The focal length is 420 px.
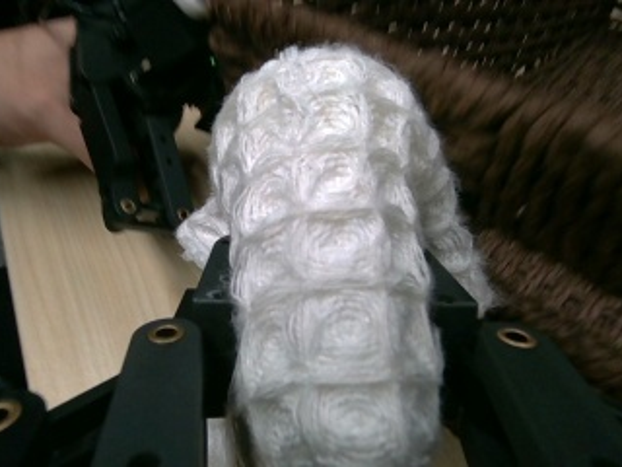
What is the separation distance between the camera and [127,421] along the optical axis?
0.050 meters

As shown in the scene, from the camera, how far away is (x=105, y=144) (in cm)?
15.9

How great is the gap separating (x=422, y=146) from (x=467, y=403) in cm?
4.6

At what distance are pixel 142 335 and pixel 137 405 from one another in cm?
1.6

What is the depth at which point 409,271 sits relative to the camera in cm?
6.8

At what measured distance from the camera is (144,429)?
1.93 inches

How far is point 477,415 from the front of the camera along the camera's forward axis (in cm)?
7.0

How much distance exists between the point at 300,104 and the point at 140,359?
51 mm

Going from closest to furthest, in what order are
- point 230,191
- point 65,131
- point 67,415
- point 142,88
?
1. point 67,415
2. point 230,191
3. point 142,88
4. point 65,131

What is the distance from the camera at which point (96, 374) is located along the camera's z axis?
170mm

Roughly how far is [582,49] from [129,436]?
0.417 meters

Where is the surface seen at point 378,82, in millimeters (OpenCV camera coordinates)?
(12, -27, 78)

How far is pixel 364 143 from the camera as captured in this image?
72mm

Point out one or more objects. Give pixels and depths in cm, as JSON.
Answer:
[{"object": "cloth", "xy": [329, 242], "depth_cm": 6.6}]

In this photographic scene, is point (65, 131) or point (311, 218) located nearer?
point (311, 218)

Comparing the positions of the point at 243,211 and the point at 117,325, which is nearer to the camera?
the point at 243,211

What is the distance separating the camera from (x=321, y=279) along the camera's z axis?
0.064 meters

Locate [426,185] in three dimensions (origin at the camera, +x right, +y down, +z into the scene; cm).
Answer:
(2.2, -0.9, 8.5)
